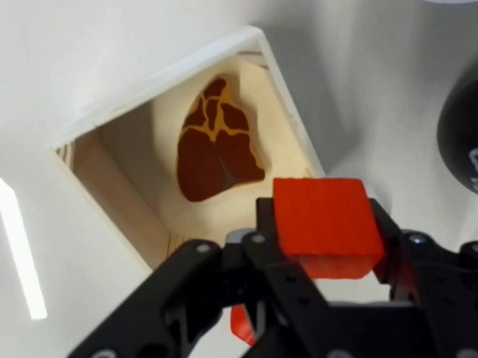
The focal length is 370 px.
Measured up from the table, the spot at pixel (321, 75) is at 0.000 metres.
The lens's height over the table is 0.257 metres.
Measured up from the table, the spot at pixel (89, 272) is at 0.000 metres.
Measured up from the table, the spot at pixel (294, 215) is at 0.137 metres.
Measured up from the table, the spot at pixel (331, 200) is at 0.131 metres.
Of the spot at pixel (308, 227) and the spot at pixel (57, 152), the spot at pixel (57, 152) is lower.
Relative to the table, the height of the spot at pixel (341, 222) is 0.142 metres.
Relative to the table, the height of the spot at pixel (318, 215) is 0.138 metres.
